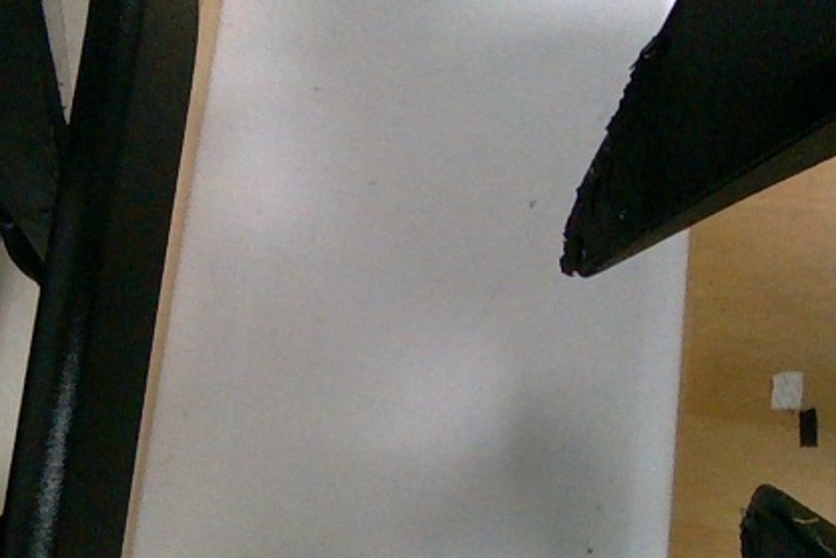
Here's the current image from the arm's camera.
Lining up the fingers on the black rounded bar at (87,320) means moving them 34mm to the left and 29mm up.
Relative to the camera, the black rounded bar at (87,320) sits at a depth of 80mm.
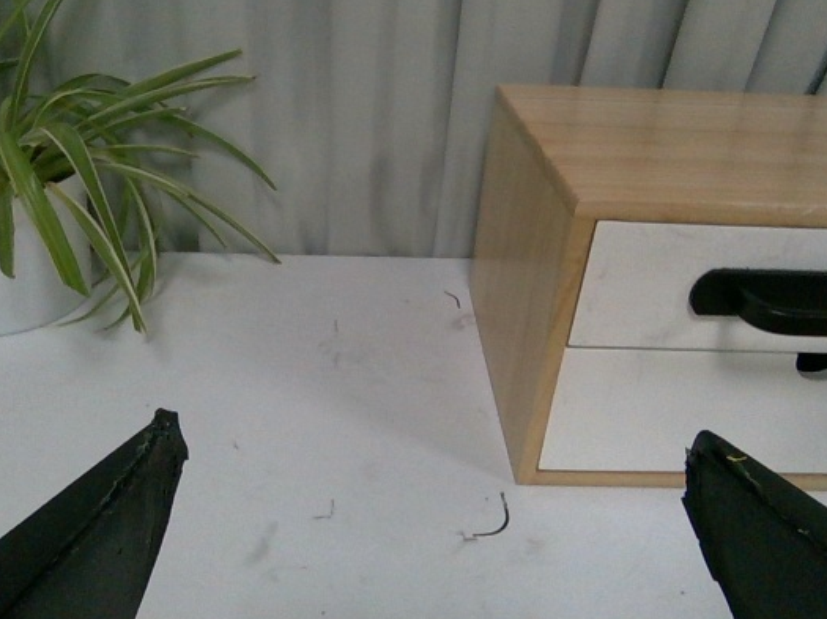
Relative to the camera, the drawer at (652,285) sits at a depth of 341mm.
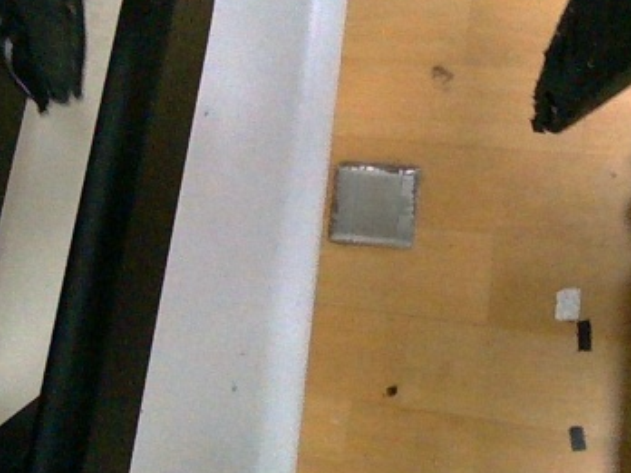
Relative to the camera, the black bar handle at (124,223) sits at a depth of 83mm.
